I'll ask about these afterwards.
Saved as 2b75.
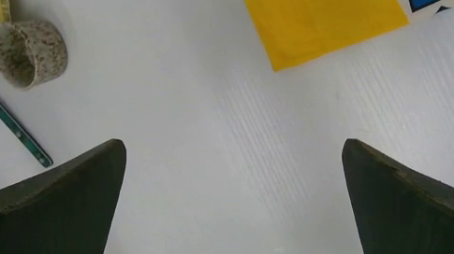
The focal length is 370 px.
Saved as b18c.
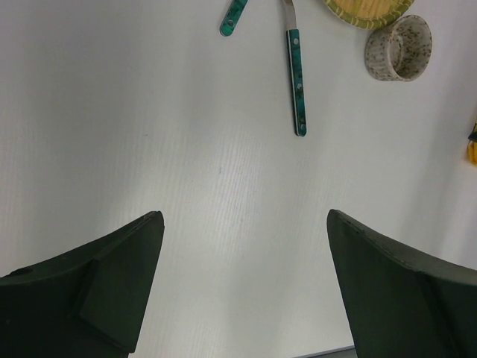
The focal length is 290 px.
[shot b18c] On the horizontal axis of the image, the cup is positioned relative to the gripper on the right.
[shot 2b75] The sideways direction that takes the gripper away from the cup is right.
